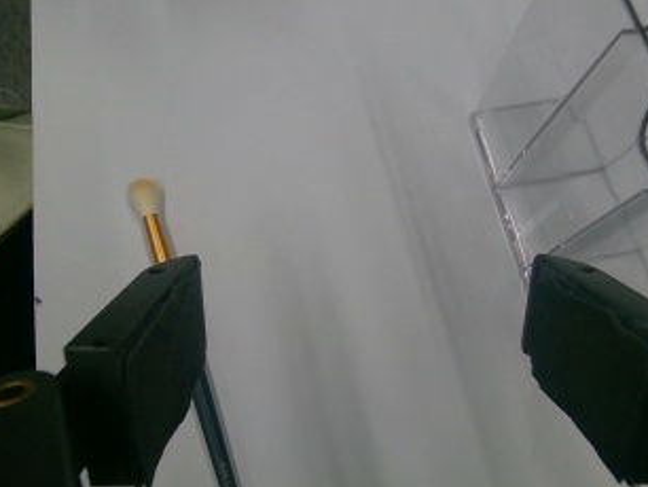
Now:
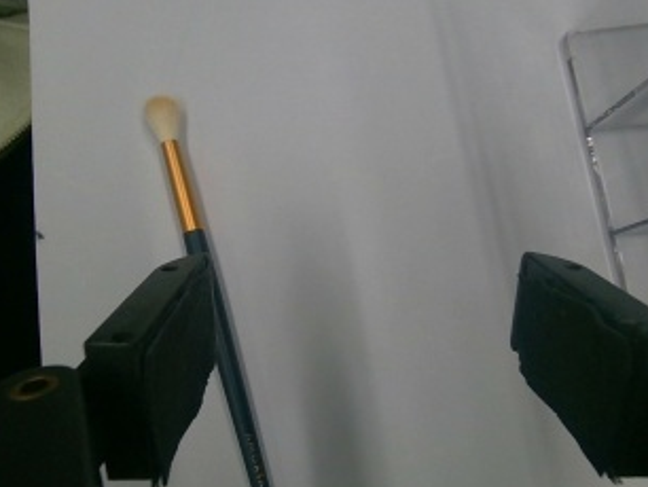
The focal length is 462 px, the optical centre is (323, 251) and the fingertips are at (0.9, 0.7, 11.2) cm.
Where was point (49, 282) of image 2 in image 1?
[46, 341]
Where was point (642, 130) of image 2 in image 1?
[541, 184]
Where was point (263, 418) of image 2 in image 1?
[236, 447]
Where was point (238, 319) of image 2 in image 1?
[213, 363]
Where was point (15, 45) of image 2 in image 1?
[18, 143]
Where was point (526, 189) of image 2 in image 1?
[451, 237]
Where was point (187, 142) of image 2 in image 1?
[165, 216]
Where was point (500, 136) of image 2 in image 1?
[427, 196]
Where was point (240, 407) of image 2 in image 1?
[215, 440]
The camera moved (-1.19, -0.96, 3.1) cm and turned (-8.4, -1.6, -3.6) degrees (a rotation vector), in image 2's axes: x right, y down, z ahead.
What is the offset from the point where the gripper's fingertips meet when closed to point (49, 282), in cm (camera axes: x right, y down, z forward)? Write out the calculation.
Match in image 1: (46, 341)
Lens distortion: small
With the camera's turn undone = (46, 341) rotated by (8.4, 1.6, 3.6) degrees = (64, 255)
Shift in y = 255 - 282 = -27 px
Pixels from centre = 255 - 251 = 4 px
Depth = (focal length * move down - pixels from centre * move ahead) / shift = (462 * (-0.96) - 4 * 3.1) / (-27) = (-443.52 - 12.4) / (-27) = -455.92 / (-27) = 16.9 cm
Right of the camera = (x - centre x) * depth / focal length = (49 - 323) * 16.9 / 462 = -10.0 cm
Down from the camera = (y - centre y) * depth / focal length = (282 - 251) * 16.9 / 462 = 1.1 cm
From the fingertips = (right, down, depth) - fingertips = (-10.0, 1.1, 16.9) - (0.9, 0.7, 11.2) = (-10.9, 0.4, 5.7) cm
Between the fingers? no
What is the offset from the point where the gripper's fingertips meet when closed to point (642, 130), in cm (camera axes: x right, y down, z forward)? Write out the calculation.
Match in image 1: (541, 184)
Lens distortion: small
With the camera's turn undone = (541, 184) rotated by (8.4, 1.6, 3.6) degrees = (570, 127)
Shift in x = 570 - 642 = -72 px
Pixels from centre = 570 - 323 = 247 px
Depth = (focal length * move right - pixels from centre * move ahead) / shift = (462 * (-1.19) - 247 * 3.1) / (-72) = (-549.78 - 765.7) / (-72) = -1315.48 / (-72) = 18.3 cm
Right of the camera ~ 12.8 cm
Down from the camera ~ -4.9 cm
From the fingertips = (right, down, depth) - fingertips = (12.8, -4.9, 18.3) - (0.9, 0.7, 11.2) = (11.9, -5.6, 7.1) cm
Between the fingers? no
